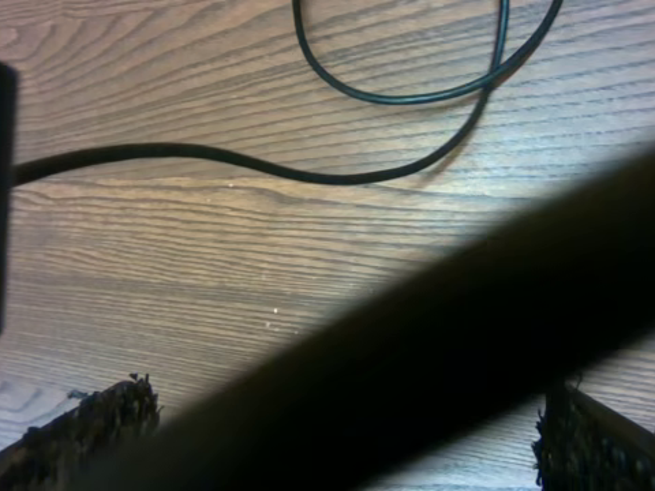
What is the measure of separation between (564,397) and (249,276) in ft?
0.76

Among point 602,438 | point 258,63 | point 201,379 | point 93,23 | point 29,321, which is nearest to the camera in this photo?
point 602,438

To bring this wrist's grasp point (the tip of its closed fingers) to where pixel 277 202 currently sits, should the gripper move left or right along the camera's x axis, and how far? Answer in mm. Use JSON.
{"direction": "left", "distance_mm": 37}

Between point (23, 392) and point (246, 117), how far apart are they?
0.942 ft

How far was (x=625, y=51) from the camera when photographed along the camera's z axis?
21.7 centimetres

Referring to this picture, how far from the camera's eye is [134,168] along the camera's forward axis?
1.065 feet

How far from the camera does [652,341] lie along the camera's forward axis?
216mm

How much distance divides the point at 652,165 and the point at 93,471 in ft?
0.85

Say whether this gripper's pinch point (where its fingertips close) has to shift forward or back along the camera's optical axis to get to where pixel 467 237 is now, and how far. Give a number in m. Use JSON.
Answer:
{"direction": "forward", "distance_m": 0.152}

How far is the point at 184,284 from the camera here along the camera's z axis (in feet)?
1.02

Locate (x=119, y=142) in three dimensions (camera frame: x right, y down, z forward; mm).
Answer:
(-151, -75, 329)

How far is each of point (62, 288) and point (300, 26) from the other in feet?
0.86

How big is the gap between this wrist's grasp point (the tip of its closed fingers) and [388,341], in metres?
0.16

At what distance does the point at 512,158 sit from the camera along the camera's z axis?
237 millimetres

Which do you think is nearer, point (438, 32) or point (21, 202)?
point (438, 32)

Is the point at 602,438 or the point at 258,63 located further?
the point at 258,63

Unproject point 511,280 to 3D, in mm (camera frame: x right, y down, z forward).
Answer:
(99, 19, 232)

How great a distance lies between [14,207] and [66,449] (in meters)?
0.37

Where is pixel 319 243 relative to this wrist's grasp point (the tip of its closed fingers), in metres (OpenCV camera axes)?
(-0.009, -0.036, 0.182)

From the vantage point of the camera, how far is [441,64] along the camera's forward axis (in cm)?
24.9

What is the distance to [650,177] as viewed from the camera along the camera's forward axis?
8.35 inches

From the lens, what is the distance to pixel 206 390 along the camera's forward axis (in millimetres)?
308

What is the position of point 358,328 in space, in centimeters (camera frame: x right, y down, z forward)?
(1.9, 4.9, 26.4)

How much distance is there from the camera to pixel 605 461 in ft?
0.23

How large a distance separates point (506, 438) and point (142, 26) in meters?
0.36

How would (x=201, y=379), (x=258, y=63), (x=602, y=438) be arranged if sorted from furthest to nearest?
(x=201, y=379), (x=258, y=63), (x=602, y=438)

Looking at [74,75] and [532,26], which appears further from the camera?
[74,75]
